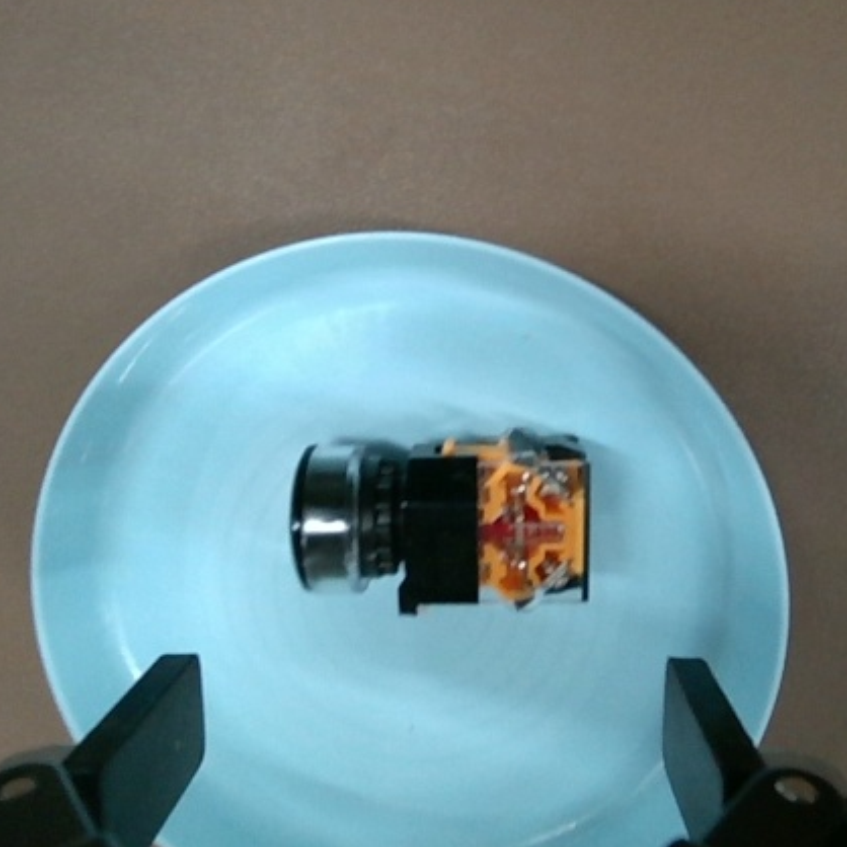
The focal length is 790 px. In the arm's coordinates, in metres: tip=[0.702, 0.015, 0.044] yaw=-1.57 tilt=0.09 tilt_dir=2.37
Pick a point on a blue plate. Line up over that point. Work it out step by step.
Blue plate: pixel (446, 740)
Where the gripper would land: (452, 618)
Error right in the image ~ -0.003 m
Error up in the image ~ -0.036 m
Image right, in the arm's axes = (cos(yaw), sin(yaw)) = (cos(-1.57), sin(-1.57)) = (0.001, -1.000)
Image up, in the arm's axes = (-sin(yaw), cos(yaw)) = (1.000, 0.001)
Move = error right * image right + error up * image up = -0.003 * (0.001, -1.000) + (-0.036) * (1.000, 0.001) = (-0.036, 0.003) m
Target = tip + move = (0.702, 0.015) + (-0.036, 0.003) = (0.666, 0.018) m
Length of the move = sqrt((-0.036)**2 + 0.003**2) = 0.036 m
Lined up to begin with (within 0.02 m)? 0.036 >= 0.02, so no
